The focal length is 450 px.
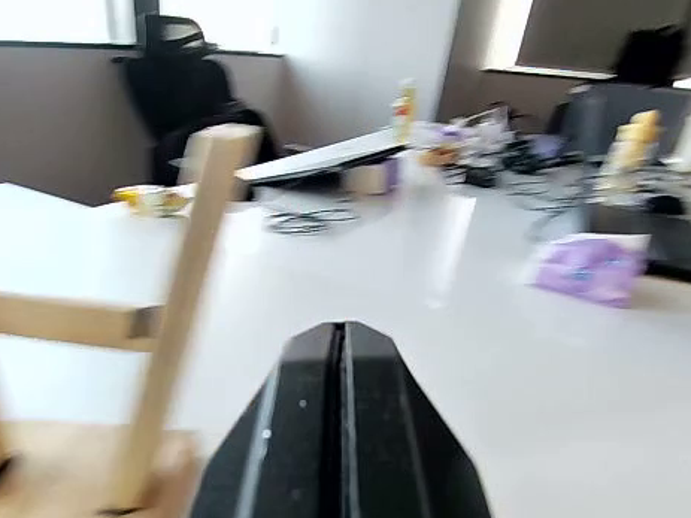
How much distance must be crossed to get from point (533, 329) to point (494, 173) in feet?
2.315

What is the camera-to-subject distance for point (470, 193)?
1068 millimetres

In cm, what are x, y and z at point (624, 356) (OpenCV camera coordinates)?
(30.6, 10.6, 48.2)

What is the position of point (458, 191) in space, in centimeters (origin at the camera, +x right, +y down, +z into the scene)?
(26.5, -15.5, 107.4)

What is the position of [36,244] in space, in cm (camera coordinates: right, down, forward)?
(-42.4, -1.9, 63.8)

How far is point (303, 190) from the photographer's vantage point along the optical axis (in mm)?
981

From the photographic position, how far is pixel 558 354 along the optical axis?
477 mm

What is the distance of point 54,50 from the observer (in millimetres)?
1490

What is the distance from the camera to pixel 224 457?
2.47 inches

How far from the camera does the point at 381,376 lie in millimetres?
71

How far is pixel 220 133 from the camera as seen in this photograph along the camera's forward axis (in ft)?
0.591

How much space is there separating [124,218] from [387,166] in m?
0.514

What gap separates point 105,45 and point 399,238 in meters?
1.428

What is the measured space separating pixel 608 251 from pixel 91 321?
0.590 meters

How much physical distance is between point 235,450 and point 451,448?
0.102 ft

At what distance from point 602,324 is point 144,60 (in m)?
1.673

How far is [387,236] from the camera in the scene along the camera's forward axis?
0.771m

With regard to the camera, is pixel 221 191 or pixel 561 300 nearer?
pixel 221 191

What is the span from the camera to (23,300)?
0.215 m
